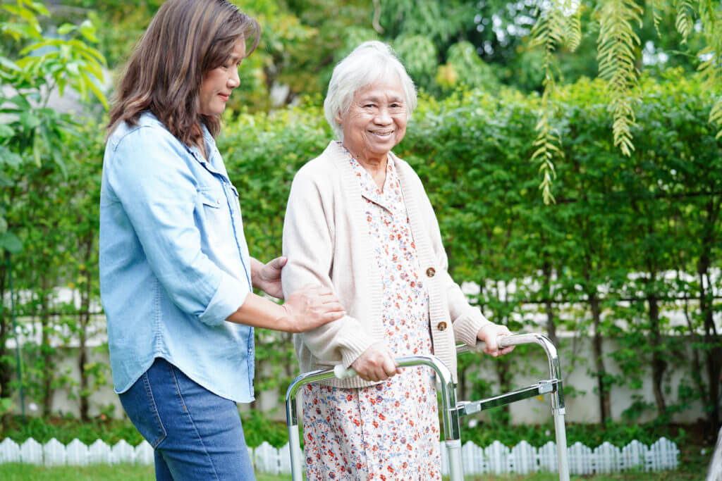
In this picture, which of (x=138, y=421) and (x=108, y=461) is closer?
(x=138, y=421)

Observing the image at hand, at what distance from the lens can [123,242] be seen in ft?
4.94

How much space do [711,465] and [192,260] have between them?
56.1 inches

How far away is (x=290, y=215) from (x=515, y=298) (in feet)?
8.97

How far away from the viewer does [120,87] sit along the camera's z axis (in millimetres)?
1605

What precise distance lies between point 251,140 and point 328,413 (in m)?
2.96

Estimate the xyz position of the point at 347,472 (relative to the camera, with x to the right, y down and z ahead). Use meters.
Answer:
(-0.04, 0.67, 2.01)

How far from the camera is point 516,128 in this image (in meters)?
4.27

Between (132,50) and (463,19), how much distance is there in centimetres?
1143

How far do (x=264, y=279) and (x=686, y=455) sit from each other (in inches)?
129

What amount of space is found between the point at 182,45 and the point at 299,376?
92 centimetres

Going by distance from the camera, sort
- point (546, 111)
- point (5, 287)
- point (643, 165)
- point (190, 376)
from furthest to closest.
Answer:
point (5, 287) > point (643, 165) > point (546, 111) > point (190, 376)

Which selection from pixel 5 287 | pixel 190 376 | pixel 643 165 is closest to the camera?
pixel 190 376

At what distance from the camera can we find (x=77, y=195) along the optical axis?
16.3ft

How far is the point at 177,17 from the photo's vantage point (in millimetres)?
1540

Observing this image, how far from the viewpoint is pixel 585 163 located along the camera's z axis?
14.0ft

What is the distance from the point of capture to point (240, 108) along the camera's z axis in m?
11.6

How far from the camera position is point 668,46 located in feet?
35.8

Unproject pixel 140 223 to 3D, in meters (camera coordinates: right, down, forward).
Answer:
(-0.45, -0.03, 1.43)

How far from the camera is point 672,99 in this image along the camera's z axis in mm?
4121

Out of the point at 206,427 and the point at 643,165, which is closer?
the point at 206,427

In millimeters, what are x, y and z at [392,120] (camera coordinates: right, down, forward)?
(91, -351, 2041)
